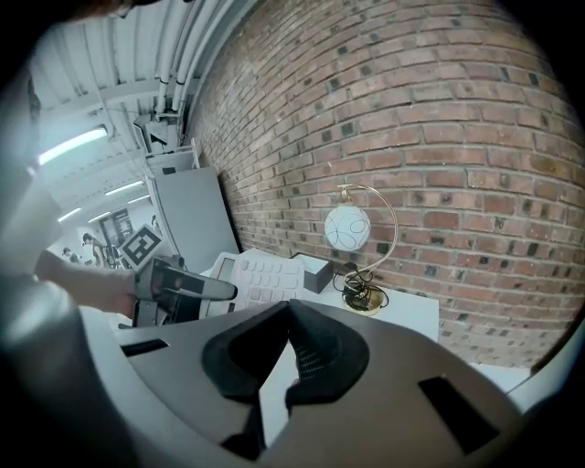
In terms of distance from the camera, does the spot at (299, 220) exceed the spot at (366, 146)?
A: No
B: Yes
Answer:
B
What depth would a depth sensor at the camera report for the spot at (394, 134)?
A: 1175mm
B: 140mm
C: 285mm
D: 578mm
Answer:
C
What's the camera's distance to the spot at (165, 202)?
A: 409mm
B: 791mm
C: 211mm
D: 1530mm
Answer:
B
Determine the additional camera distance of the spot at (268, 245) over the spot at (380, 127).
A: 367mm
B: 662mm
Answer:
B
